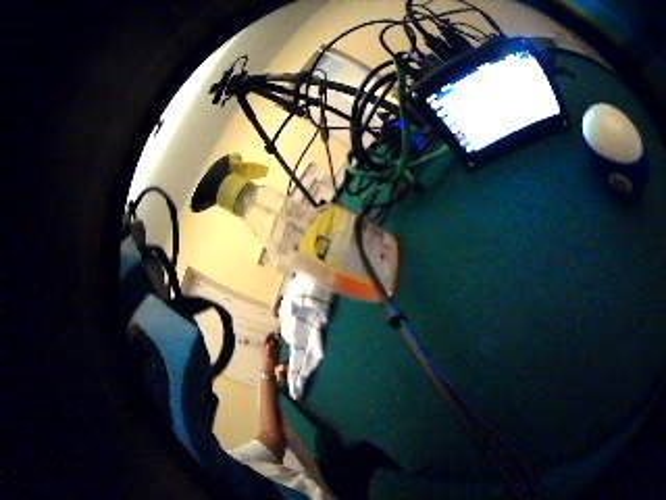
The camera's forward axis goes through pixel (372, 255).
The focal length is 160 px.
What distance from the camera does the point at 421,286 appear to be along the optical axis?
0.460 feet

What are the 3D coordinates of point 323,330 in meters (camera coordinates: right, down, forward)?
(-0.096, 0.147, 0.285)

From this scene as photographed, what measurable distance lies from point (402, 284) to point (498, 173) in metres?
0.144

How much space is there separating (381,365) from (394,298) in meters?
0.070

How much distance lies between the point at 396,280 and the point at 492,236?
4.11 inches

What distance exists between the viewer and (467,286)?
0.337ft

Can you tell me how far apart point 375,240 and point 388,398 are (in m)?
0.159

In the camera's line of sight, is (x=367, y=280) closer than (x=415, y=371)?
No

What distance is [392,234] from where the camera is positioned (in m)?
0.216

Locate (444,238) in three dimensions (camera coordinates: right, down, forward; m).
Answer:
(0.067, -0.016, 0.140)

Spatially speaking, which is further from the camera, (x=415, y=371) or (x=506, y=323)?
(x=415, y=371)

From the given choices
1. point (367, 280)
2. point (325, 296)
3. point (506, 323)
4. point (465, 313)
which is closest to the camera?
point (506, 323)

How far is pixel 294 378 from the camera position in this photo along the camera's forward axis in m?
0.247

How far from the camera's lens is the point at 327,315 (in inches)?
10.97

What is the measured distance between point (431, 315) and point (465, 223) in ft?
0.275

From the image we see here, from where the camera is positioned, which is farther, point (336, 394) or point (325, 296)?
point (325, 296)

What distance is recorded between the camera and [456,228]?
0.132 metres

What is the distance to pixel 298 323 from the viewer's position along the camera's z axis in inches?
10.47

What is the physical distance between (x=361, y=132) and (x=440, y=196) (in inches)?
4.50

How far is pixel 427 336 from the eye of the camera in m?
0.111

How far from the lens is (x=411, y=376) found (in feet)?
0.341

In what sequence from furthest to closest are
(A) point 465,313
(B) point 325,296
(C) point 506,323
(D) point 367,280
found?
(B) point 325,296, (D) point 367,280, (A) point 465,313, (C) point 506,323

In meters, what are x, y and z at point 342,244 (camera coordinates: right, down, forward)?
(-0.027, -0.010, 0.141)
